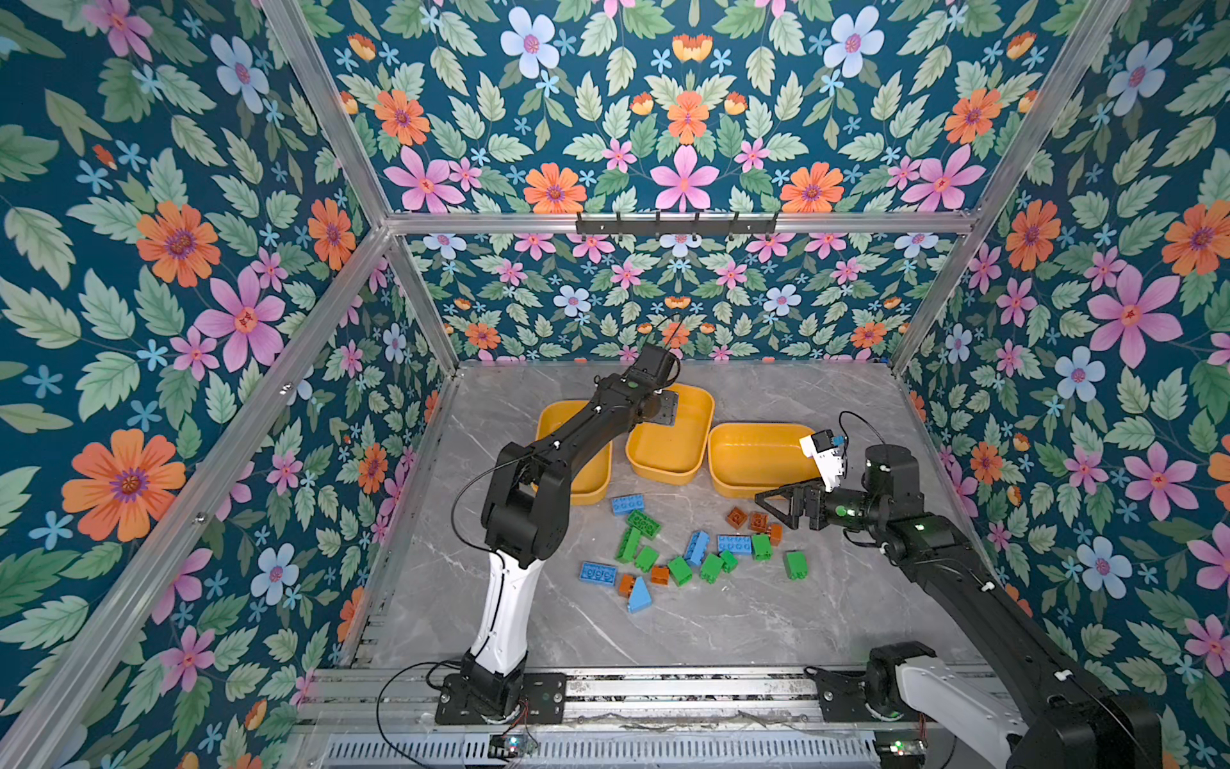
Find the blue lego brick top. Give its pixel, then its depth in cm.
(624, 505), 95.6 cm
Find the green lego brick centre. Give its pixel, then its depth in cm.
(760, 543), 89.6 cm
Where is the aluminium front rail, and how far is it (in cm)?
(697, 717), 73.8 cm
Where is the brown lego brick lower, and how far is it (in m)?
(660, 574), 0.875 m
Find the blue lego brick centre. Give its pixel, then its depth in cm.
(696, 547), 88.1 cm
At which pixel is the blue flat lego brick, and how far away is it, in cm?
(735, 544), 89.8 cm
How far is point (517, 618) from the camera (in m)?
0.622
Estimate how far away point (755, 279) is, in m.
1.075
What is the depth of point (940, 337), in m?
1.098
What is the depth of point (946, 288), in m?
1.045
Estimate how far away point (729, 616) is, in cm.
83.7
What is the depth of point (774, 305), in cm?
113.0
